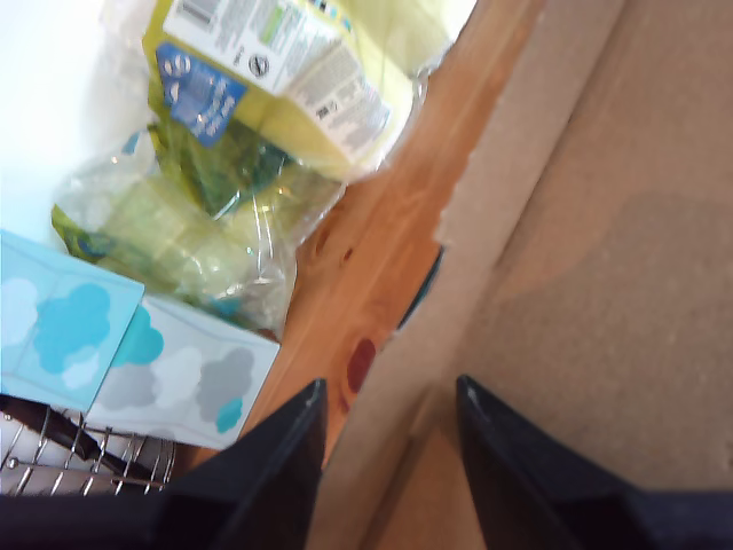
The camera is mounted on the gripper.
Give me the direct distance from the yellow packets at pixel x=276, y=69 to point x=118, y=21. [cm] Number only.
10.7
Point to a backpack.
not in frame
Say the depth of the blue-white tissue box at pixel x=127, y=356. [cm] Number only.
37.6
